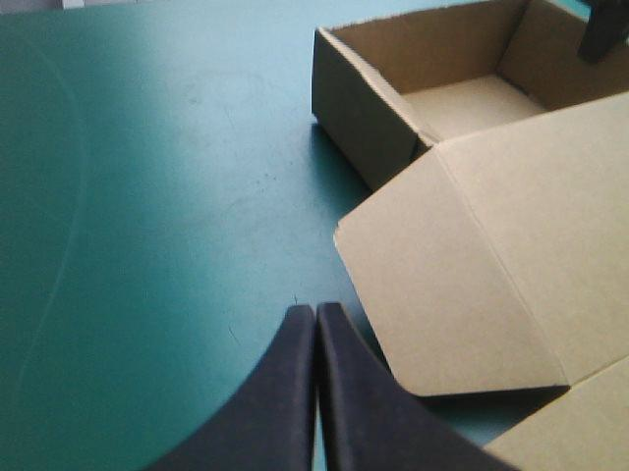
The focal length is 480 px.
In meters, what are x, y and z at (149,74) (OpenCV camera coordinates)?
(-0.196, -0.168, 0.597)

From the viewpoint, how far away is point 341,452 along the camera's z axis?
0.207 feet

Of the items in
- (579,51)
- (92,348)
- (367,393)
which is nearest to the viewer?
(367,393)

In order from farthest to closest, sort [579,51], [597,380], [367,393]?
[579,51]
[597,380]
[367,393]

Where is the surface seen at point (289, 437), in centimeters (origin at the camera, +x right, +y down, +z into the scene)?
(-0.3, 3.0, 6.5)

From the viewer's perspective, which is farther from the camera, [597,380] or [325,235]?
[325,235]

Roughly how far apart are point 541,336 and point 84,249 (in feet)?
1.152

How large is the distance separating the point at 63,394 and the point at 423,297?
248 millimetres

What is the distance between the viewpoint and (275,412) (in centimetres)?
7.2

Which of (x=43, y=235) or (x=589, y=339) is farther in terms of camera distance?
(x=43, y=235)

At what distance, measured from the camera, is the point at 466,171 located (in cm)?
28.8

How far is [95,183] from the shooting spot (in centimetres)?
46.7

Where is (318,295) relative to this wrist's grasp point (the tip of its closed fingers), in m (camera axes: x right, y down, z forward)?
(0.005, 0.037, 0.272)

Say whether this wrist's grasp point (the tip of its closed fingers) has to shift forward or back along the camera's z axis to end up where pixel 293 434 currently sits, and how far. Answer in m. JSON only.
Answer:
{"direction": "back", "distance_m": 0.054}

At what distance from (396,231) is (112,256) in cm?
24.6

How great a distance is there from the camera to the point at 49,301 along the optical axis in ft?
1.244

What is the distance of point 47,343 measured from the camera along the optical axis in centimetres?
35.5

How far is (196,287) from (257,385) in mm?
324

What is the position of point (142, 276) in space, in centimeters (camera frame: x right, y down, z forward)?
(-13.7, 5.3, 39.8)

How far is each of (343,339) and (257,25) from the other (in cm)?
66.8

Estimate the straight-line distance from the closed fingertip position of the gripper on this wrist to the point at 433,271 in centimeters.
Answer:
17.9

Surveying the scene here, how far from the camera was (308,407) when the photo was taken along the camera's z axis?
7.9cm

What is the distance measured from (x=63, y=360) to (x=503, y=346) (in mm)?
293

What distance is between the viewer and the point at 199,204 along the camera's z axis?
0.455 metres

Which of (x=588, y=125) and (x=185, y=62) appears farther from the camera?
(x=185, y=62)

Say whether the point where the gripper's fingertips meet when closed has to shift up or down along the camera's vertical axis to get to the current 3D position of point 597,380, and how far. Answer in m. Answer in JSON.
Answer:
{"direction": "down", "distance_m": 0.055}

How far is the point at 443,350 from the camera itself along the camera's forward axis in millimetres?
277
